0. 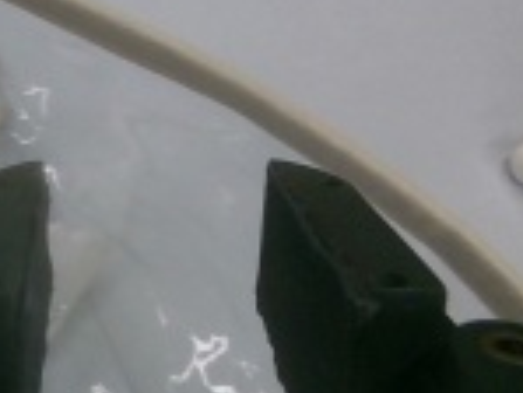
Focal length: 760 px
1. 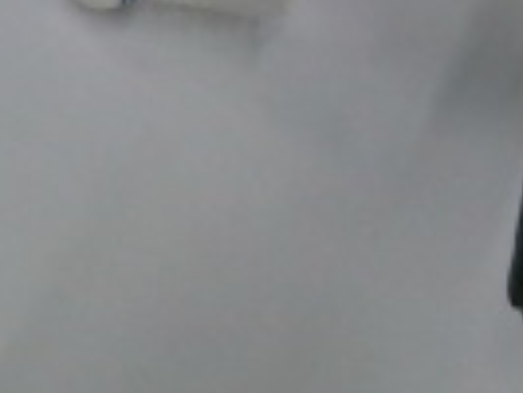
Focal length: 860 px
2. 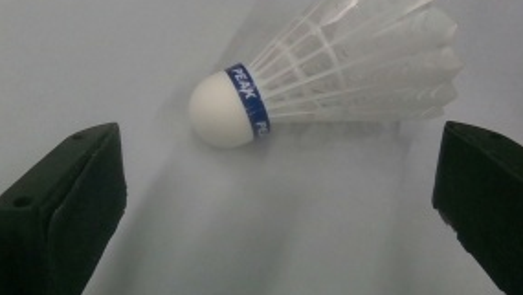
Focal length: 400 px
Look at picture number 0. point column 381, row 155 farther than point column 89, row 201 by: 0.09 m.
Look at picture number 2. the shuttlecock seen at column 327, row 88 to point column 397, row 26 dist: 0.03 m.
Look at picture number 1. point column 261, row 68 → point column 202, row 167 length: 0.06 m.
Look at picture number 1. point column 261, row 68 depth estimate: 0.35 m.
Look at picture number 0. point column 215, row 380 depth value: 0.34 m.
